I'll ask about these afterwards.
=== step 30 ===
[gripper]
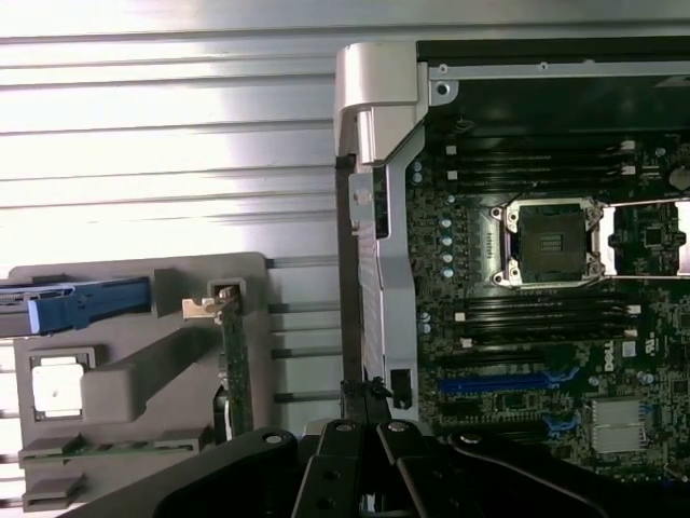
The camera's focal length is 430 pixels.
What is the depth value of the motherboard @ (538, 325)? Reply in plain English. Somewhere near 14.1 inches.
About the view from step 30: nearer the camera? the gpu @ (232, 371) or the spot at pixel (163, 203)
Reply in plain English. The gpu @ (232, 371) is the nearer one.
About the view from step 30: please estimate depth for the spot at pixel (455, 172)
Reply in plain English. The depth is 13.3 inches.
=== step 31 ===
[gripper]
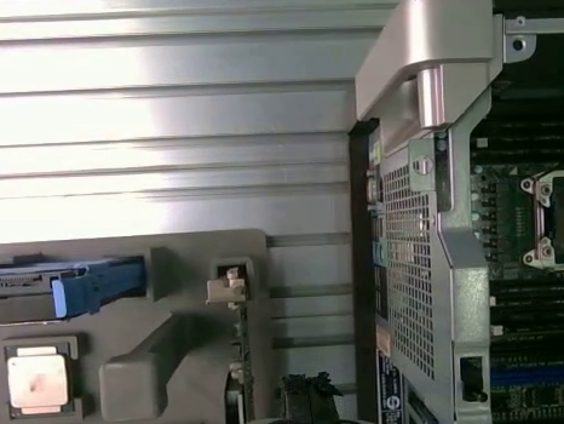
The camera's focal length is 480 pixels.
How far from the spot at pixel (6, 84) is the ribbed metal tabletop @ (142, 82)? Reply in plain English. About 4.1 inches.
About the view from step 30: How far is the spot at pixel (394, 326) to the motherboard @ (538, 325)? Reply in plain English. I'd say 8.2 inches.
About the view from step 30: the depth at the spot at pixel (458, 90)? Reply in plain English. Roughly 8.6 inches from the viewpoint.
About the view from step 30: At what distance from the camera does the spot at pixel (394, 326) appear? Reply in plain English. Somewhere near 8.1 inches.
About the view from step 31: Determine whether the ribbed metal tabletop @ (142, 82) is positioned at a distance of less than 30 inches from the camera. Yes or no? yes
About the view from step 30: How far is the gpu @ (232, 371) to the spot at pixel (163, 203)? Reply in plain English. About 6.6 inches, straight-line.
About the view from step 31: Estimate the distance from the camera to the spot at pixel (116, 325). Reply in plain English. That's 14.2 inches.
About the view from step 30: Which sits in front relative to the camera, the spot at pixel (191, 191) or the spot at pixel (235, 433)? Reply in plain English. The spot at pixel (235, 433) is closer to the camera.
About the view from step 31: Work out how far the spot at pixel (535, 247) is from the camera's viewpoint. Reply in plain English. I'd estimate 14.0 inches.
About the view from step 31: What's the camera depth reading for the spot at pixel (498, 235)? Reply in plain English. Depth: 14.0 inches.
